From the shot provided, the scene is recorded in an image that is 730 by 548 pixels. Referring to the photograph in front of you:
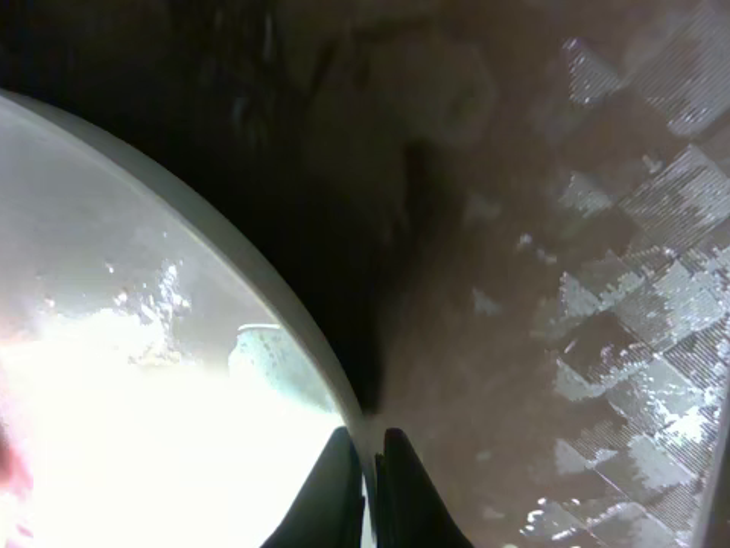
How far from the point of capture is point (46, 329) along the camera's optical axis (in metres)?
0.117

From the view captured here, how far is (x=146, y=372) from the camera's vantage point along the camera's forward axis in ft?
0.375

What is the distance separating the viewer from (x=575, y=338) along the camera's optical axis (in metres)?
0.087

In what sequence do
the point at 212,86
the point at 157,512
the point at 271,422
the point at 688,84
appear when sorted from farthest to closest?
the point at 157,512
the point at 271,422
the point at 212,86
the point at 688,84

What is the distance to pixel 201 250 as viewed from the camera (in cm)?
9.9

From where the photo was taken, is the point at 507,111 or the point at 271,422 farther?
the point at 271,422

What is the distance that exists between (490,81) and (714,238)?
0.041 m

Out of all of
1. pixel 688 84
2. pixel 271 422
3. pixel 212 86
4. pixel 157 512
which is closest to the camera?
pixel 688 84

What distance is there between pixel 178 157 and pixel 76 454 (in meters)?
0.089

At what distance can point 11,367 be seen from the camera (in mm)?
125

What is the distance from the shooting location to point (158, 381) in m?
0.115

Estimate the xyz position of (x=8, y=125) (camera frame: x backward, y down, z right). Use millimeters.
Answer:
(-99, -30, -72)

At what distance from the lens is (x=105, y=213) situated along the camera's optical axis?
101mm

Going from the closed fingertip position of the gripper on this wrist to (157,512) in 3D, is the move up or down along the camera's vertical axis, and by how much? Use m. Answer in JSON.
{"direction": "down", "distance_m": 0.029}

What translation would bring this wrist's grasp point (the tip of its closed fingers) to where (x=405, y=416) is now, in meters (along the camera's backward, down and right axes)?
(-0.010, -0.004, 0.008)

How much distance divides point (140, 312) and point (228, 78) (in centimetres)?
5.5

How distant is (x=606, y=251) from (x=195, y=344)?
0.273 ft

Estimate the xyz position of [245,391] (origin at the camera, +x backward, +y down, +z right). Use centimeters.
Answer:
(-10.9, 2.6, -2.6)

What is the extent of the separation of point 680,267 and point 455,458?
2.32 inches

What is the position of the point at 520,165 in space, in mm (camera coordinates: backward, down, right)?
(-77, -17, 25)

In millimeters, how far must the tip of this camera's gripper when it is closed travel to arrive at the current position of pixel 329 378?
16

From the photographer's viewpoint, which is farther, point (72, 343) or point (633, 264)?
point (72, 343)

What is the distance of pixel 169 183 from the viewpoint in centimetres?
9.7

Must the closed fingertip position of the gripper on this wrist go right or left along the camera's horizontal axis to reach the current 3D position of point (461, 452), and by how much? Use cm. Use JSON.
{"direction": "right", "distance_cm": 2.0}

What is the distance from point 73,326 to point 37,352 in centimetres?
1.6

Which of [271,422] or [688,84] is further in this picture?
[271,422]

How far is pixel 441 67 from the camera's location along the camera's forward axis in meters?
0.075
